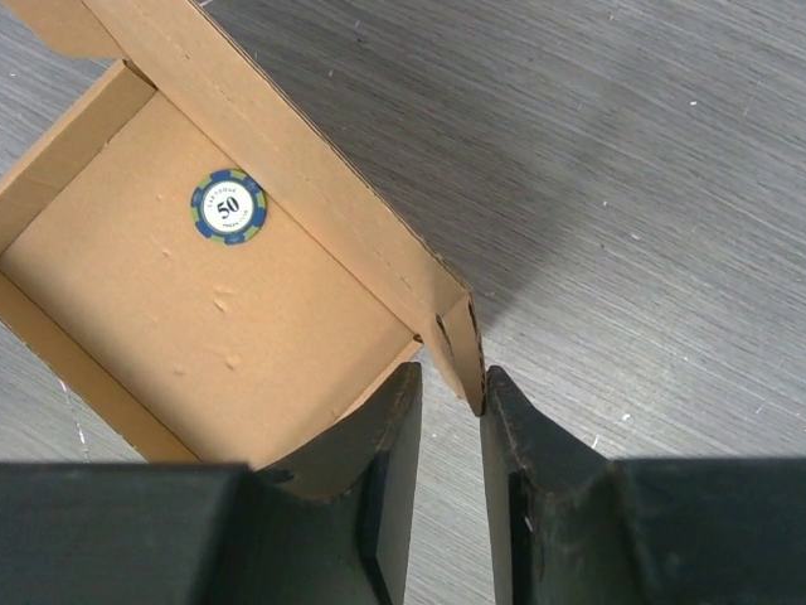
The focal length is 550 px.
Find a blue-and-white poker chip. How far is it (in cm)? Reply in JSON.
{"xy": [229, 204], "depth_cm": 28.8}
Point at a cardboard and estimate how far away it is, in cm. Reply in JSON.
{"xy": [222, 343], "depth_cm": 29.4}
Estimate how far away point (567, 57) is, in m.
0.251
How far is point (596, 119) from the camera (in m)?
0.254
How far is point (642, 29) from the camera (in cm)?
24.3
